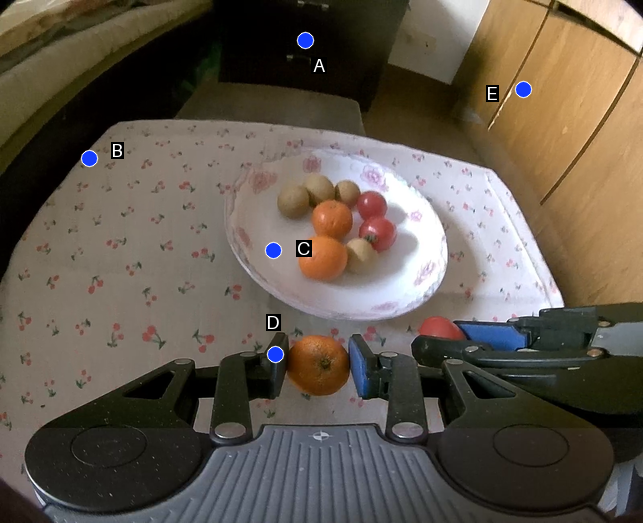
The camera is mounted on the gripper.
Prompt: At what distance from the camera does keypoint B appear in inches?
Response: 10.1 in

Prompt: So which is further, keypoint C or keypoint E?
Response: Keypoint E

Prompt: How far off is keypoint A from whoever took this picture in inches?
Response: 28.6 in

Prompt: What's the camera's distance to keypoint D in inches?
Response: 4.6 in

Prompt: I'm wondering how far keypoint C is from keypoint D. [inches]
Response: 5.0 in

